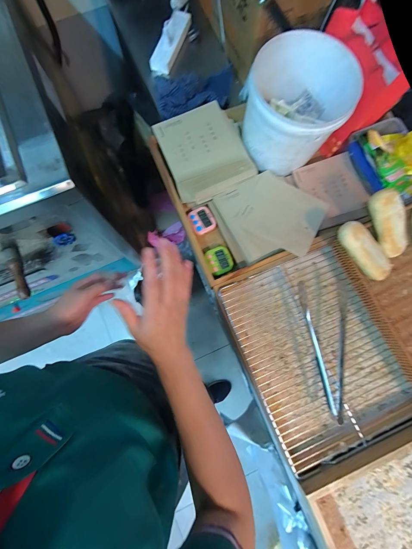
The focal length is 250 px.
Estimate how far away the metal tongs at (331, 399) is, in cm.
52.0
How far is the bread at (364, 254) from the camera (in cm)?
50.5
